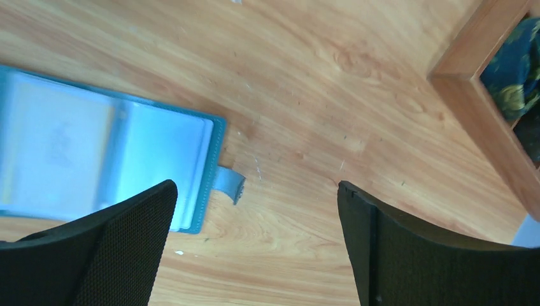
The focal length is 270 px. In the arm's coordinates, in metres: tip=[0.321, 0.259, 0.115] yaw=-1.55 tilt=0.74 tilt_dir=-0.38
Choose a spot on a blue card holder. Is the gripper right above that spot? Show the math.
Blue card holder: at (152, 141)
Spot straight below the gripper: (223, 153)
Error right in the picture ≈ -0.056 m
Error up in the picture ≈ 0.015 m
Picture right, in the arm's axes = (cos(yaw), sin(yaw)) = (cos(-1.55), sin(-1.55)) = (0.021, -1.000)
Picture up, in the arm's axes = (-sin(yaw), cos(yaw)) = (1.000, 0.021)
Move = error right × picture right + error up × picture up = -0.056 × (0.021, -1.000) + 0.015 × (1.000, 0.021) = (0.014, 0.056) m
New position = tip + move = (0.321, 0.259) + (0.014, 0.056) = (0.335, 0.315) m
Length of the move = √(0.014² + 0.056²) = 0.058 m
Lined up (within 0.02 m)? 0.058 ≥ 0.02, so no
